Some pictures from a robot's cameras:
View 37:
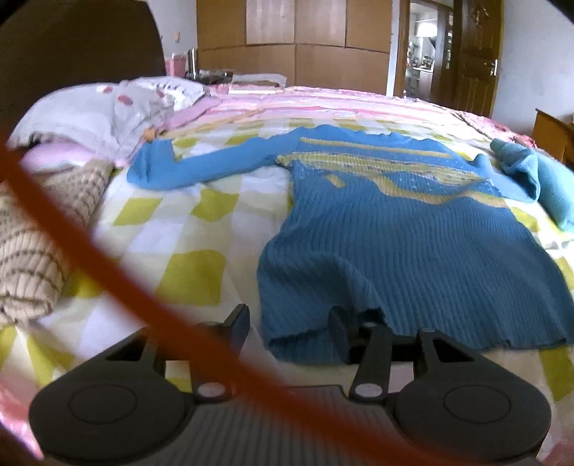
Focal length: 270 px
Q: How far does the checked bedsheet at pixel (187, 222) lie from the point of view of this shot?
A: 25.9 cm.
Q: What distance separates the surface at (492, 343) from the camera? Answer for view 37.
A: 14.9 cm.
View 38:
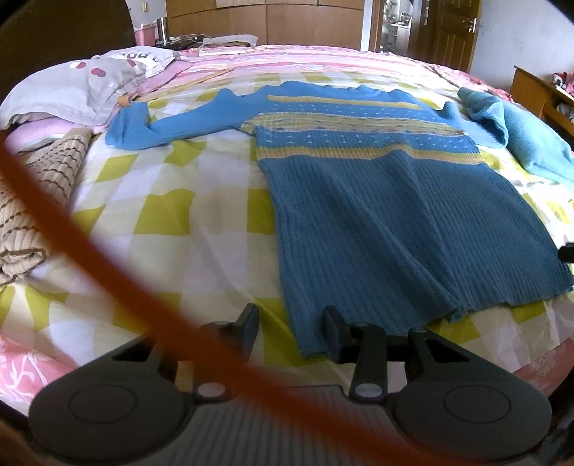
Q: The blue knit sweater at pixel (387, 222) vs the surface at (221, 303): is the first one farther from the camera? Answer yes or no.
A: Yes.
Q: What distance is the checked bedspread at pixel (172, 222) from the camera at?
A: 21.4 cm.
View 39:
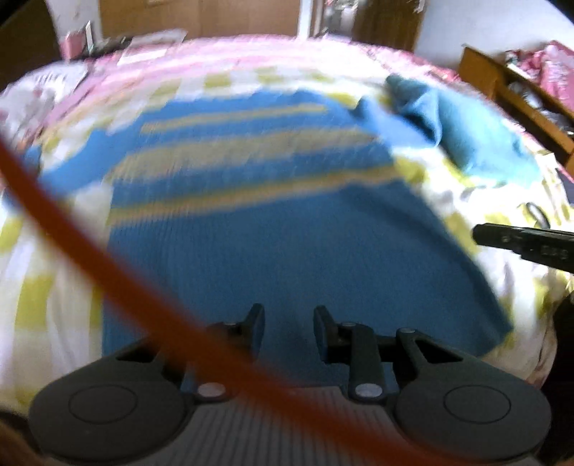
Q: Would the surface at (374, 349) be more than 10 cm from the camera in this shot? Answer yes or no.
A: No.
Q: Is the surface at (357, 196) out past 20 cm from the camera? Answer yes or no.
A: Yes.
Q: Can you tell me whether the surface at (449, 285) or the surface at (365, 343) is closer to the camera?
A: The surface at (365, 343).
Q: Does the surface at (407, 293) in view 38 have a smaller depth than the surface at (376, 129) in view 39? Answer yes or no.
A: Yes.
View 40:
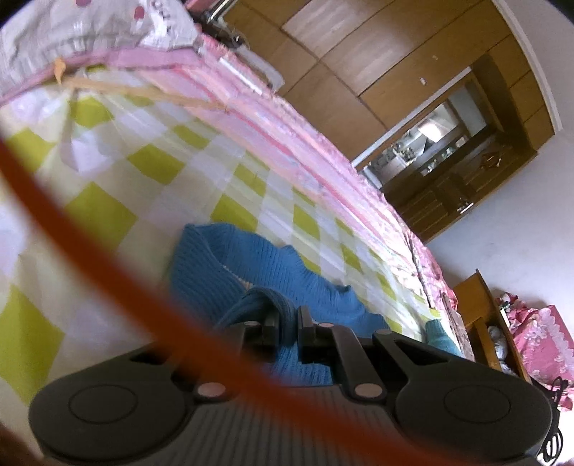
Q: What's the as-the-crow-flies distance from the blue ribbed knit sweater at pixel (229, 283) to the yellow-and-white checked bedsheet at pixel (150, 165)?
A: 15.9 cm.
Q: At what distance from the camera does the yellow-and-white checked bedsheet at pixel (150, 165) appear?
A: 24.0 cm.
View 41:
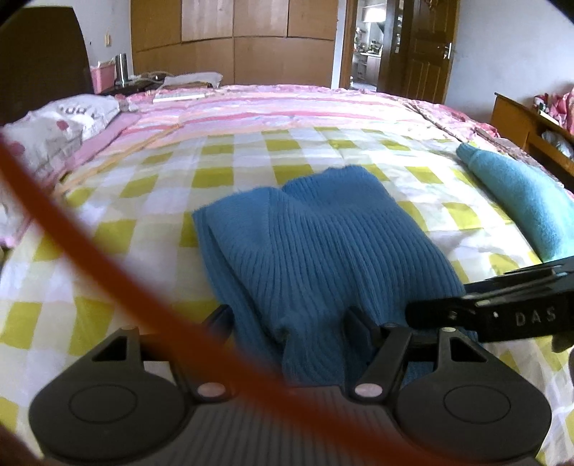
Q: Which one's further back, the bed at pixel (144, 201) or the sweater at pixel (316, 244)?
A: The bed.
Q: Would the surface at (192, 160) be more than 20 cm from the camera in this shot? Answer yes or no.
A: Yes.
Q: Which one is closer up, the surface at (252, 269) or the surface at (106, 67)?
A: The surface at (252, 269).
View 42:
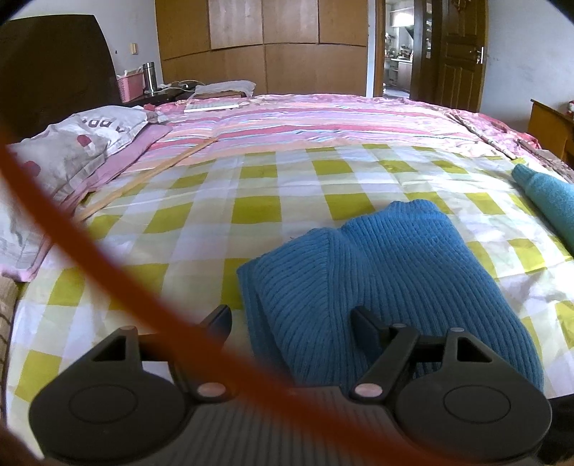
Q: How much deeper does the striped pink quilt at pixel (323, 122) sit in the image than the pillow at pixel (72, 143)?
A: 28.1 cm.
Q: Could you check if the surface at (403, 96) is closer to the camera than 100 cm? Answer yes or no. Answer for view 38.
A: Yes.
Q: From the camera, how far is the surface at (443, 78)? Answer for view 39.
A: 79.0 cm.
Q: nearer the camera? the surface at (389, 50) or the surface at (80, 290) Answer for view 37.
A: The surface at (80, 290).
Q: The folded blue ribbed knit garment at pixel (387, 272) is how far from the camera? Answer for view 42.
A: 16.5 cm.
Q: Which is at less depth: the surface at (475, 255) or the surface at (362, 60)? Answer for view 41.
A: The surface at (475, 255).
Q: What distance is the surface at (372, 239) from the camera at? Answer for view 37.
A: 22.4 cm.
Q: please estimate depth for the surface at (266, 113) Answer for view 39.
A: 34.6 cm.
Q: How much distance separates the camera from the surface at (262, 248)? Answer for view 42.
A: 25.2 cm.
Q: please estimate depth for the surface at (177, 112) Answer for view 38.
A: 38.0 cm.
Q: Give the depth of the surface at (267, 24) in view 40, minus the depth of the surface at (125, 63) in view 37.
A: 68.9 cm.
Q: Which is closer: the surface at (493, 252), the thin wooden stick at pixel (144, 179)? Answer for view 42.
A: The surface at (493, 252).
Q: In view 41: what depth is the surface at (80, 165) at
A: 41.1 cm.
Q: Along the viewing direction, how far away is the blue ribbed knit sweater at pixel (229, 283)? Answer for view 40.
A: 18.5 cm.
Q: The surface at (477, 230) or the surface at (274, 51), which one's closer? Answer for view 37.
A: The surface at (477, 230).
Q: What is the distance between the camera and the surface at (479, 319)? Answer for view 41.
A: 11.1 cm.
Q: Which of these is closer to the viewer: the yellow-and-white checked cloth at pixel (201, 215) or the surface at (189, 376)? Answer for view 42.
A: The surface at (189, 376).
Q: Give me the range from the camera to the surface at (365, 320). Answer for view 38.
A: 15.5 cm.
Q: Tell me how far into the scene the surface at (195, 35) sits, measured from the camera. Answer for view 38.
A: 125.3 cm.
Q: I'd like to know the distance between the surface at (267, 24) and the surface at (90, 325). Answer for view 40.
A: 220.3 cm.
